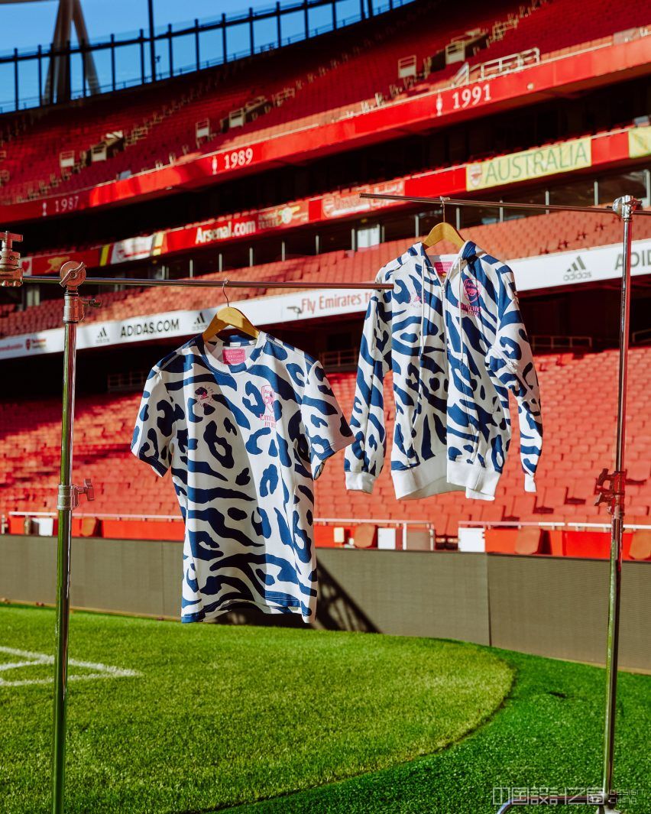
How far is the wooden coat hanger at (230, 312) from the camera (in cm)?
376.4
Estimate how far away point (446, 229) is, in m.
3.846
